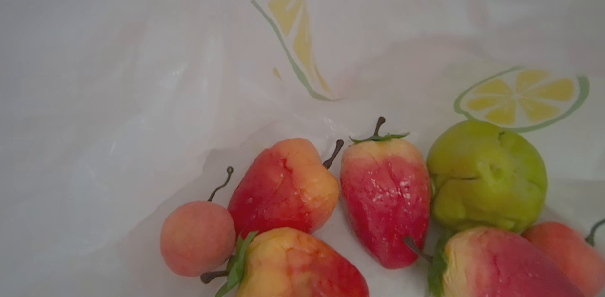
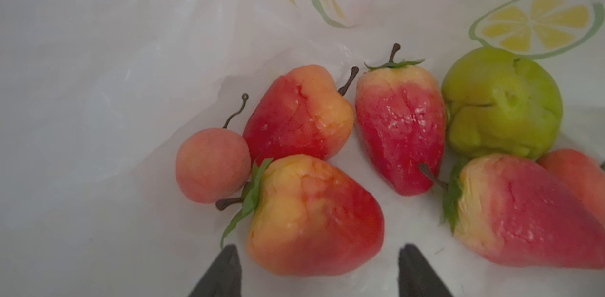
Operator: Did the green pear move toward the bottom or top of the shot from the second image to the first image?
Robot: Bottom
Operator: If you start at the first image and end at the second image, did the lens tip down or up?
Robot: Down
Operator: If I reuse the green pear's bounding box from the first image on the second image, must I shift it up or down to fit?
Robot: Up
